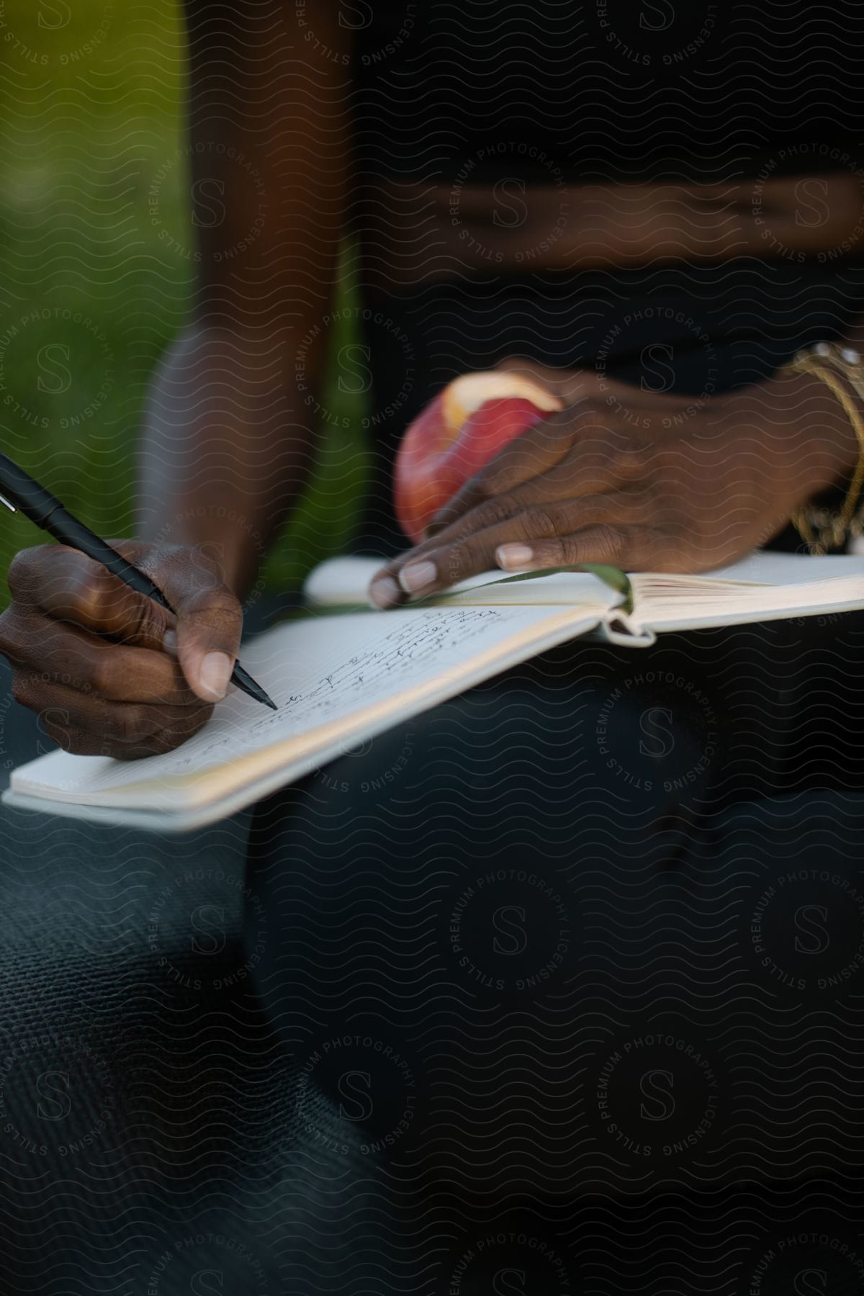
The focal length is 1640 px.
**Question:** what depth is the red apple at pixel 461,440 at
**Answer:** ~466 mm.

